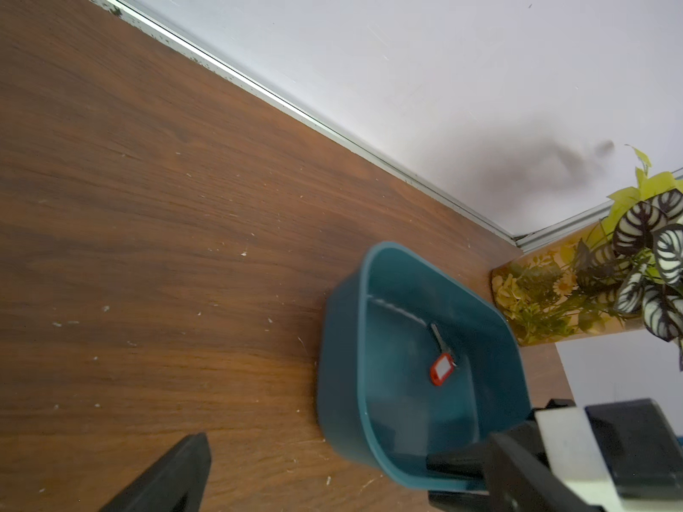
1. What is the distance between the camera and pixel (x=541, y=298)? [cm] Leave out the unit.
45.3
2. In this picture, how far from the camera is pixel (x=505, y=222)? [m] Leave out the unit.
0.648
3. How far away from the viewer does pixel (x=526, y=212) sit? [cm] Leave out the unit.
61.7
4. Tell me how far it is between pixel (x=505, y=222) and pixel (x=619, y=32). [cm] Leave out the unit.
36.2
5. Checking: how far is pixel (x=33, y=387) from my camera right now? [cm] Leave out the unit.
13.1
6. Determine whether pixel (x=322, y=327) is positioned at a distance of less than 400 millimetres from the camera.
yes
